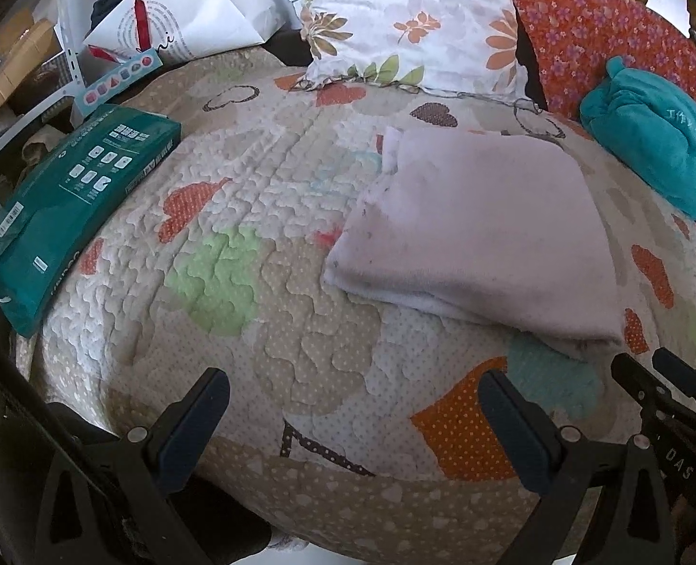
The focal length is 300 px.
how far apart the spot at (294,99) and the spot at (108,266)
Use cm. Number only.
35.7

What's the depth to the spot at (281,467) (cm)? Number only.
15.2

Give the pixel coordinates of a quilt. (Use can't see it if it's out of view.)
(272,299)

